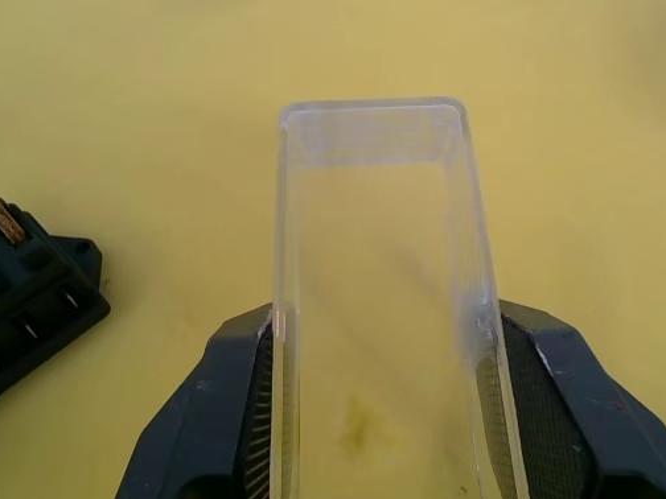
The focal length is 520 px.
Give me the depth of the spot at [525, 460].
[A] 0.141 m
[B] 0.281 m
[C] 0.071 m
C
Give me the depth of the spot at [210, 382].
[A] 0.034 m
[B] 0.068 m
B
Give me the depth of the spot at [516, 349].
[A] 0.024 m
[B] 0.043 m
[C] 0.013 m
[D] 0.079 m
D
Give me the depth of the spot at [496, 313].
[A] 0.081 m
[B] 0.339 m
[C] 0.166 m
A
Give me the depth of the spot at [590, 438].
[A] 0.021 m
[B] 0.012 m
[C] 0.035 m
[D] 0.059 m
D
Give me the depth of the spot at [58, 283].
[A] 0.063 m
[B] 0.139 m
B
